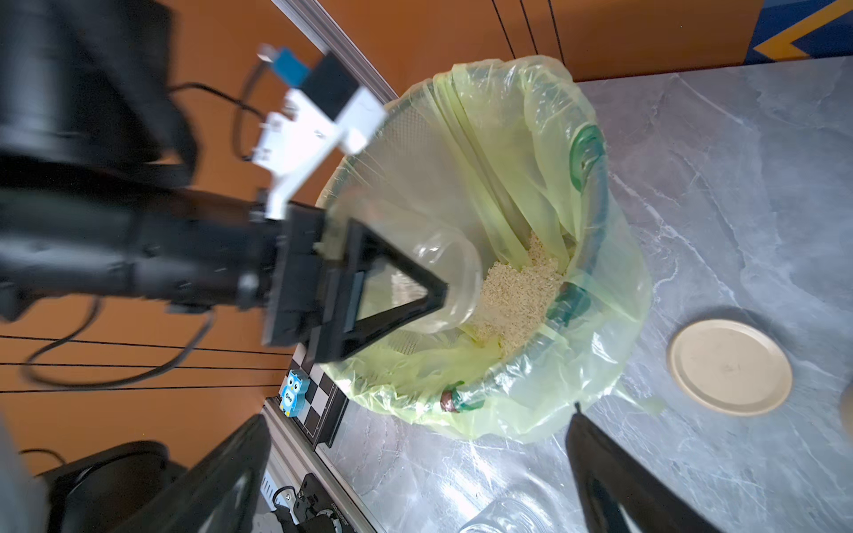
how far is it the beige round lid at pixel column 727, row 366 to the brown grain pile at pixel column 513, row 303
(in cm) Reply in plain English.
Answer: In the real scene, the beige round lid at pixel column 727, row 366 and the brown grain pile at pixel column 513, row 303 are separated by 20.2 centimeters, point to point.
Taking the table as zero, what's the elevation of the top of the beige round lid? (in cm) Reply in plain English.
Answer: The top of the beige round lid is 1.9 centimeters above the table.
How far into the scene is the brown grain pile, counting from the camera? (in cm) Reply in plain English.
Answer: The photo places the brown grain pile at a depth of 38.6 centimeters.
